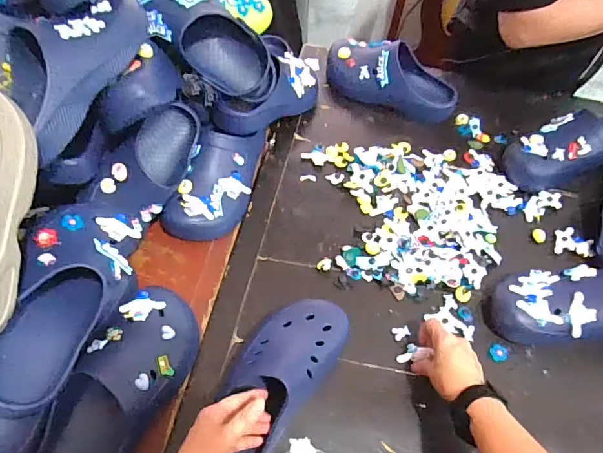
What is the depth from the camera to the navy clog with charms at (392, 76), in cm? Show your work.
Opposite edges: (327, 56), (458, 96)
True size across the line of sight ~ 27.3 cm
Size in the image = sqrt((458 - 327)**2 + (96 - 56)**2) = 137 px
Focal length ~ 430 px
Distance from the camera = focal length * true size / size in the image = 430 * 27.3 / 137 = 85.7 cm
